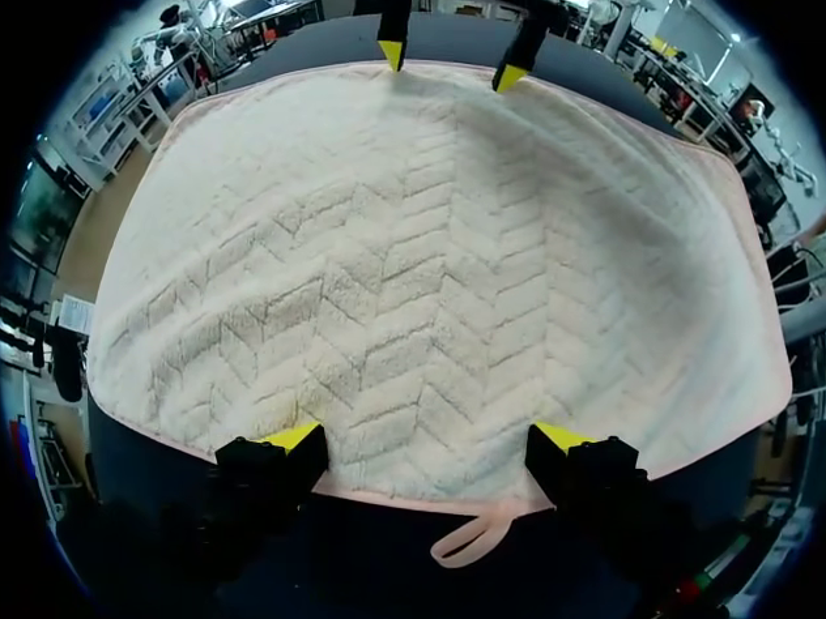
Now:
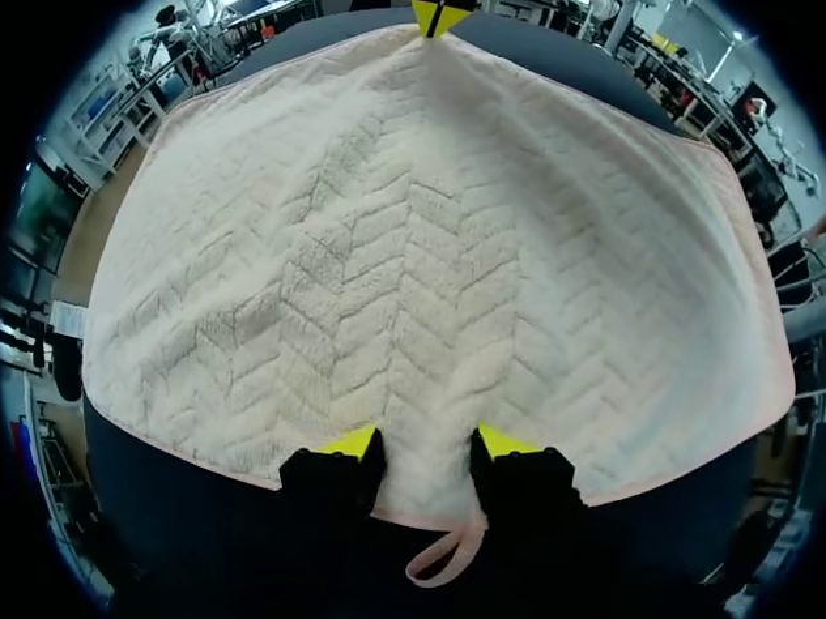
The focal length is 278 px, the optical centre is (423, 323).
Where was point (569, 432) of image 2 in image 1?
[598, 421]
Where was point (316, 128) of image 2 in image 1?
[345, 127]
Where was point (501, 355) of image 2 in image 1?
[536, 353]
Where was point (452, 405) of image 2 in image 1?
[491, 401]
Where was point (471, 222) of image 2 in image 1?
[504, 225]
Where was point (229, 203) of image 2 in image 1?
[255, 196]
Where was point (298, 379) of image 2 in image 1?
[334, 375]
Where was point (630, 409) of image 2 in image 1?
[650, 405]
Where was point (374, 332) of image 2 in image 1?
[414, 328]
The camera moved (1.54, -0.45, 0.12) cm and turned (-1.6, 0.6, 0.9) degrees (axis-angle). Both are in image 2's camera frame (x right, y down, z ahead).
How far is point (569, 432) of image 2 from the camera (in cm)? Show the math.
Same point in image 1: (598, 421)
Lens distortion: too large to triangulate
Depth by eye ≈ 10.5 cm
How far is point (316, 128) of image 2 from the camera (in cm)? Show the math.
Same point in image 1: (345, 127)
Lens distortion: too large to triangulate
Depth by eye ≈ 14.1 cm
